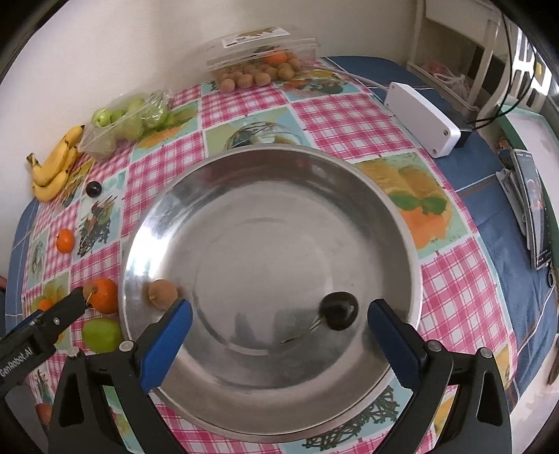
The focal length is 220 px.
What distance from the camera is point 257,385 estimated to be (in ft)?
0.442

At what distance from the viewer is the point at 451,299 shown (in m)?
0.138

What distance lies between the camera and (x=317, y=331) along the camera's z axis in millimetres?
148

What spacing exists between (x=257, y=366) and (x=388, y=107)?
0.348 m

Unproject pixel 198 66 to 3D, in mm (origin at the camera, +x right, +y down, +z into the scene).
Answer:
(-160, -348, 302)

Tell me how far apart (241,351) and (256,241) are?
0.092 meters

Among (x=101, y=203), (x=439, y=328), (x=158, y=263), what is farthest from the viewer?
(x=101, y=203)

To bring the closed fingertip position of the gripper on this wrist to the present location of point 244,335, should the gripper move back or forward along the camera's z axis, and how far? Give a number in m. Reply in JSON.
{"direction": "forward", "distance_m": 0.023}

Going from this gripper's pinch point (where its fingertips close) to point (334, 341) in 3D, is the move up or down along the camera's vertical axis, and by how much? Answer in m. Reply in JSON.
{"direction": "down", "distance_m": 0.039}

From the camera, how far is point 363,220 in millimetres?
165

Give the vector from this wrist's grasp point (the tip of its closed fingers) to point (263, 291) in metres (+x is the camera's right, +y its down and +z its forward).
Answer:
(-0.013, 0.004, 0.035)

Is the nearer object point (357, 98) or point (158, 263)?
point (158, 263)

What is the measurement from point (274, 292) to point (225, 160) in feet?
0.408

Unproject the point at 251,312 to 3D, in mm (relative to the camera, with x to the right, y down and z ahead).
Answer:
(-21, 56, 159)

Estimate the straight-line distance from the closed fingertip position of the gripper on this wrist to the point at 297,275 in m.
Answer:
0.041

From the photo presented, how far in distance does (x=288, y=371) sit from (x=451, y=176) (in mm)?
272

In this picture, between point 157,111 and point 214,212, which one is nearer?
point 214,212

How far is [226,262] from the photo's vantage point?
0.177 m

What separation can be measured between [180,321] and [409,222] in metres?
0.198

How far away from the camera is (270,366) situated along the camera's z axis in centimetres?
14.1

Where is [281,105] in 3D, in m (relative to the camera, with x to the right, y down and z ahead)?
(0.004, -0.183, 0.252)

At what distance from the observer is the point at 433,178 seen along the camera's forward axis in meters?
0.189

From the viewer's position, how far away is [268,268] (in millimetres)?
171

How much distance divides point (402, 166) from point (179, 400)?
298mm

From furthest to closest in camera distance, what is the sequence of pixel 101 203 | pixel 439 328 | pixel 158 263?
pixel 101 203 → pixel 158 263 → pixel 439 328

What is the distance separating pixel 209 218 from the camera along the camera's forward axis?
0.633 feet

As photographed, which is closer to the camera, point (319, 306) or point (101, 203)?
point (319, 306)
